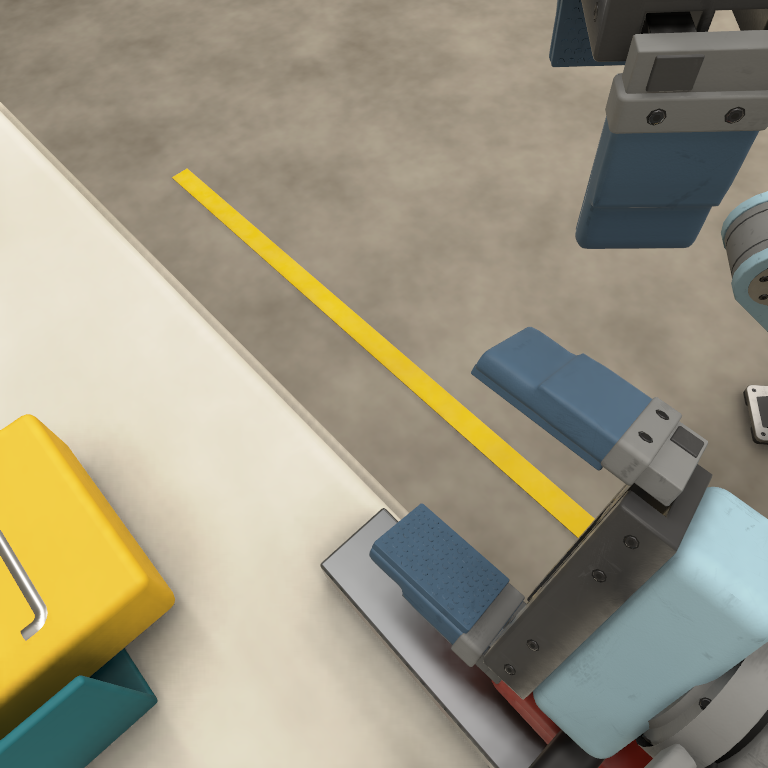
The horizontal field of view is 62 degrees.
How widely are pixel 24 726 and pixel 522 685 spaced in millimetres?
206

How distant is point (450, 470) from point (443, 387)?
19.0 centimetres

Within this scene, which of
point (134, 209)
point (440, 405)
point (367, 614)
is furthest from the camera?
point (134, 209)

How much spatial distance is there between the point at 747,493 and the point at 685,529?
3.832 ft

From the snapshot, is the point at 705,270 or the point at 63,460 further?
the point at 705,270

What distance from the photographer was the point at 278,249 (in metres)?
1.58

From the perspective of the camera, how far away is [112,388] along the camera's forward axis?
1.512ft

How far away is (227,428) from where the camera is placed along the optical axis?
1.437 feet

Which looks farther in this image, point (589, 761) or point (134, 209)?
point (134, 209)

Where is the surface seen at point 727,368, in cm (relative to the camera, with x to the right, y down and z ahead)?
(71.6, -3.2, 133.0)

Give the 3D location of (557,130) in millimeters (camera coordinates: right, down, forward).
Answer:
(475, -695, 1750)

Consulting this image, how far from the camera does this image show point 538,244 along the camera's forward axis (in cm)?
154.0

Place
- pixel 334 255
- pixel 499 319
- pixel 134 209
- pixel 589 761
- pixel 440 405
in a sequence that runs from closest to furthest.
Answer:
pixel 589 761 < pixel 440 405 < pixel 499 319 < pixel 334 255 < pixel 134 209

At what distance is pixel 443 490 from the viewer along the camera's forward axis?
123.0cm

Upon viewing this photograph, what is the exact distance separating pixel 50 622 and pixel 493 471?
39.58 inches

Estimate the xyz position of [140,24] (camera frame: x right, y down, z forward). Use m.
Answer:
(-0.825, -1.217, 2.162)

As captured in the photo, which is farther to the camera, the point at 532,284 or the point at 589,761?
the point at 532,284

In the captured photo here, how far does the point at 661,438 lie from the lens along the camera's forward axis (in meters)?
0.20

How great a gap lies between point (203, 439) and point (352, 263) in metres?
1.16

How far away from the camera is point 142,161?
1.79m

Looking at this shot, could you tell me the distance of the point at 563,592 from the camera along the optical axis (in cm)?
21.1

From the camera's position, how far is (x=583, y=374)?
21.6cm

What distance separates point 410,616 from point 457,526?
870 millimetres
